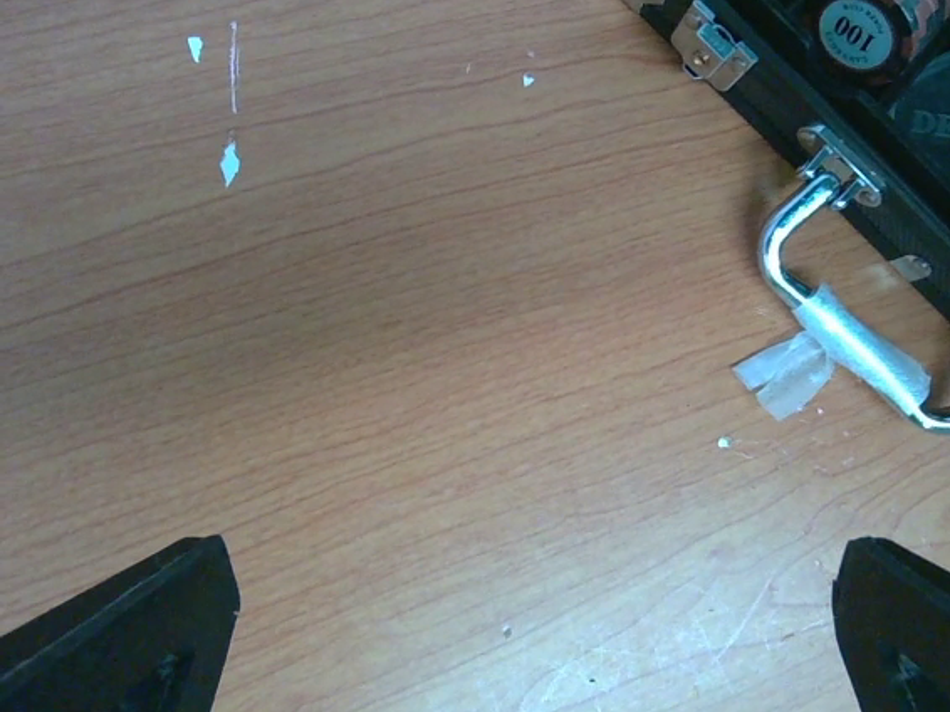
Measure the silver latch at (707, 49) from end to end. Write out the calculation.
True span ~ 2.7 cm
Edge pixels: (679, 22), (739, 79)
Span in pixels = sqrt((739 - 679)**2 + (79 - 22)**2) = 83 px
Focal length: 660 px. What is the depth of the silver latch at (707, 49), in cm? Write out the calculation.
Distance from the camera = focal length * true span / span in pixels = 660 * 2.7 / 83 = 21.5 cm
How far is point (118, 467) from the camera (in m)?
0.194
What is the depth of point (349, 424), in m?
0.205
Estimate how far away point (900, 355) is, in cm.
22.5
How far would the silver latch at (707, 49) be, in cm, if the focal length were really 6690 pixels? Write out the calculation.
Distance from the camera = focal length * true span / span in pixels = 6690 * 2.7 / 83 = 217.6 cm
